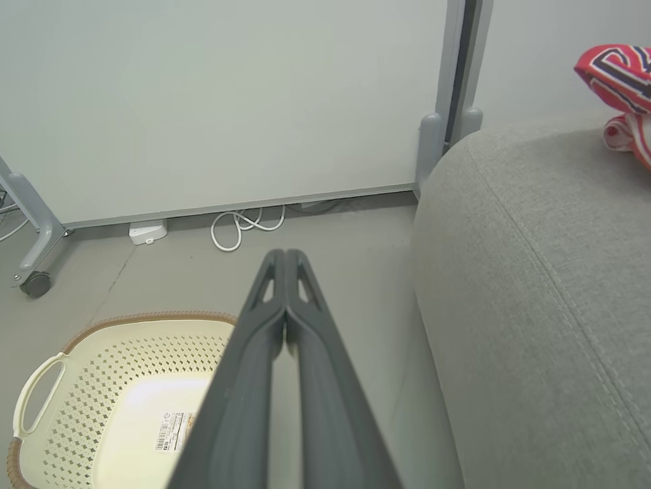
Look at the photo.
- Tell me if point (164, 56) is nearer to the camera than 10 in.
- no
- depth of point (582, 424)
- Looks like 7.6 in.
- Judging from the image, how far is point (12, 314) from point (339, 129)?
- They're about 33.9 in apart.
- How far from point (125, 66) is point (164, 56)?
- I get 3.1 in.
